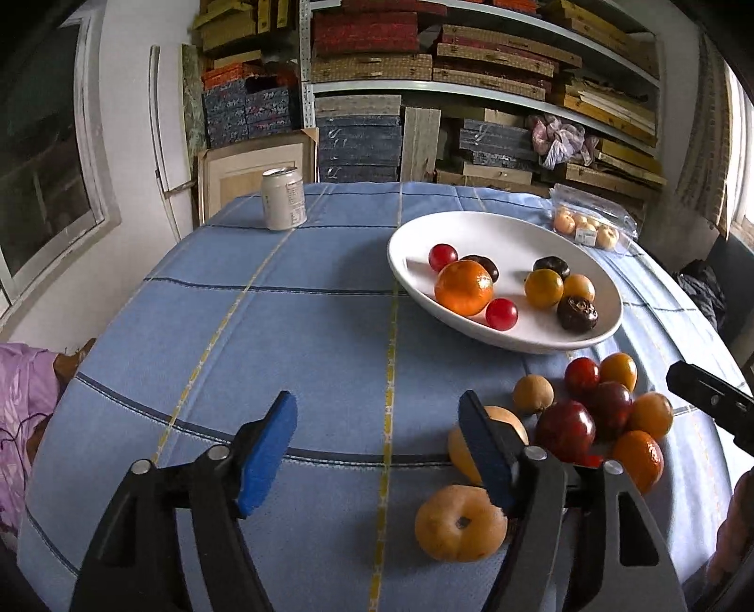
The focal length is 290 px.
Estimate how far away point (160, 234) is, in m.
1.05
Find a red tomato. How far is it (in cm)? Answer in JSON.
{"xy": [582, 373], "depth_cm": 17.0}
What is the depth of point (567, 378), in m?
0.18
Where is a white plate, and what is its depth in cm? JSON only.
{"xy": [514, 243], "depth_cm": 34.7}
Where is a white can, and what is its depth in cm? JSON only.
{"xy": [281, 183], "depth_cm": 35.2}
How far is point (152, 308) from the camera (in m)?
0.25
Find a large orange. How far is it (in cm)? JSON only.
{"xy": [464, 292], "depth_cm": 21.2}
